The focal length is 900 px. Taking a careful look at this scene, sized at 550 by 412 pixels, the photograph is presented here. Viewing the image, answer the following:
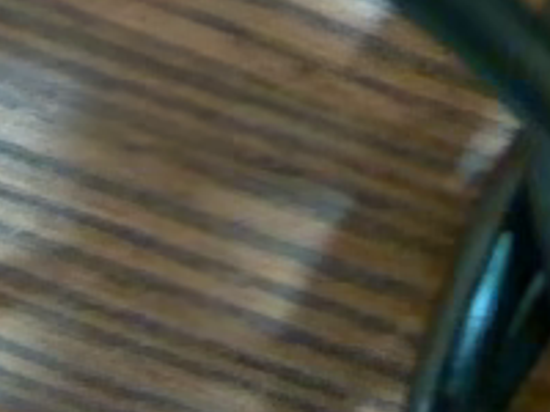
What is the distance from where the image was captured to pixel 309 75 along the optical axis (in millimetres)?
85

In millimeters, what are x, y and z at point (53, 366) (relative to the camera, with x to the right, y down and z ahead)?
(-22, 16, 88)

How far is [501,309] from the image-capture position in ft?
0.266

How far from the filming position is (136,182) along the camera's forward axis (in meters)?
0.086

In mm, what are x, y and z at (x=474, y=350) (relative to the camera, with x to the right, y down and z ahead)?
(18, 13, 81)

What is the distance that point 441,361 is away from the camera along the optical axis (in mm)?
82

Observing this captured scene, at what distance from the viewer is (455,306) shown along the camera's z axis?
0.082 m

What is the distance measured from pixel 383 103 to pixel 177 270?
25mm

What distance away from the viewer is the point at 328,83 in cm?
8.5

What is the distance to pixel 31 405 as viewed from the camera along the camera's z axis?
8.8cm

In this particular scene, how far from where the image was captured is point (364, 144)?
3.38 inches

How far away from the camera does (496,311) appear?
81mm

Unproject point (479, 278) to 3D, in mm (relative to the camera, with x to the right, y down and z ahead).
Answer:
(18, 7, 81)
